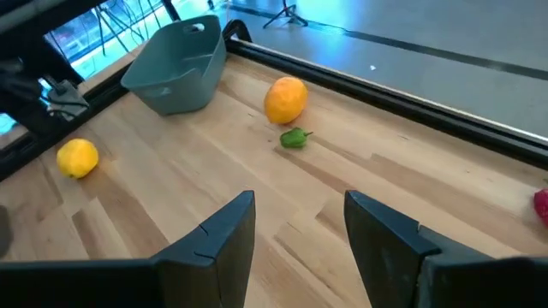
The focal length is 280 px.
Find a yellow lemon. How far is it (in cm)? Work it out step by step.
Pixel: (77, 153)
Edge pixels: (64, 144), (90, 170)
Size in pixels = √((90 − 64)² + (170 − 144)²) = 37 px
True size ≈ 5.8 cm
Distance from the camera = focal length × true size ÷ size in pixels = 280 × 5.8 ÷ 37 = 43.9 cm
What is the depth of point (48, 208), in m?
0.438
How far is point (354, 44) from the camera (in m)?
2.008
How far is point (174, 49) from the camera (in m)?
0.589
